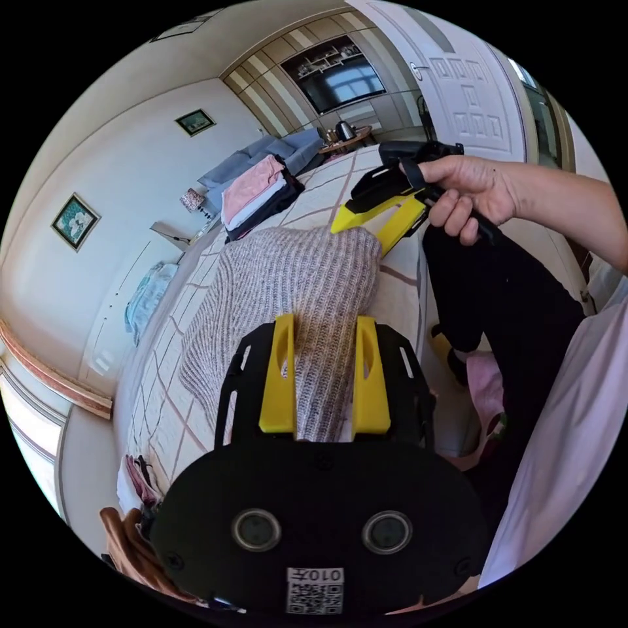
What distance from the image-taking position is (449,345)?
0.547m

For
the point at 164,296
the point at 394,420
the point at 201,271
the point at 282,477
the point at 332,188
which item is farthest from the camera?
the point at 164,296

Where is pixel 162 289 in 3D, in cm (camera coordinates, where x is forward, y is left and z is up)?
(131.8, 142.0, 28.4)

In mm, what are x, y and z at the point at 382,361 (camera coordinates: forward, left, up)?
(86, -32, -20)

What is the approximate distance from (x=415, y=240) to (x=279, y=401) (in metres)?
0.360

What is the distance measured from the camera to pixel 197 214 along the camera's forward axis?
1901 mm

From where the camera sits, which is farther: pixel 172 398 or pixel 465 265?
pixel 172 398

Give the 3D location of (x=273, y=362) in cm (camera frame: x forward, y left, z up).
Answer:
(8.7, 2.2, -2.1)

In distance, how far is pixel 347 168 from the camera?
48.9cm

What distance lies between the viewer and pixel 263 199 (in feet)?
1.838

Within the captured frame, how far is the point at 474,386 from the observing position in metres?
0.332

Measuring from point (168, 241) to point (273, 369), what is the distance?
8.220 feet

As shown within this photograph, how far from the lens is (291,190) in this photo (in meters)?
0.544

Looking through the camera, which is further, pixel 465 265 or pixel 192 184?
pixel 192 184

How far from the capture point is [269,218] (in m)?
0.612

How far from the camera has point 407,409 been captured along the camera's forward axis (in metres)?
0.065

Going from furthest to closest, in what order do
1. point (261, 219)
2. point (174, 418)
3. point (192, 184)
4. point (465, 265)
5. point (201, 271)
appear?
point (192, 184), point (201, 271), point (261, 219), point (174, 418), point (465, 265)

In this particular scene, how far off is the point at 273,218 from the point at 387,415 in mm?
683

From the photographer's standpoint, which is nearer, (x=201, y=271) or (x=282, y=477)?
(x=282, y=477)

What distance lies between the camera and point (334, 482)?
0.040 meters

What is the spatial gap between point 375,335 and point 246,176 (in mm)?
864

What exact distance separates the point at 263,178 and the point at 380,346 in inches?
28.41

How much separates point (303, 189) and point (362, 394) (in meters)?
0.708
